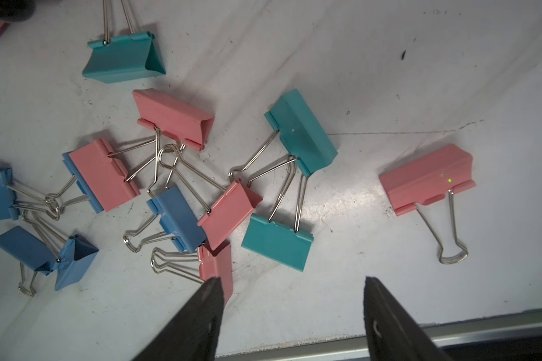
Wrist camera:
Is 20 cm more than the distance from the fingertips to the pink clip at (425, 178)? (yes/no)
Yes
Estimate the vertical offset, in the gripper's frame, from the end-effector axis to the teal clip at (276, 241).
Down by 3.4 cm
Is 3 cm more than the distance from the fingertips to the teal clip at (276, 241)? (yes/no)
No
